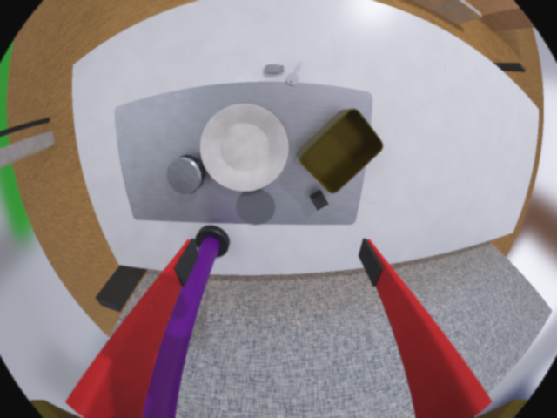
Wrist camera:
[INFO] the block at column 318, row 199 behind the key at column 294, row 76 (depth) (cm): 8.8
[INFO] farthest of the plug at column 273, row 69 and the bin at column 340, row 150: bin
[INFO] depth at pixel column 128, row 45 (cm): 25.1
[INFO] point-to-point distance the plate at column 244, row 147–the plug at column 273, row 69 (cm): 17.1
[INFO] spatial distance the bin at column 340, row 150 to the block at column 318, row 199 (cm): 11.5
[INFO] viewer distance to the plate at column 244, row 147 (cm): 37.9
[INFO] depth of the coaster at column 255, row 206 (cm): 43.8
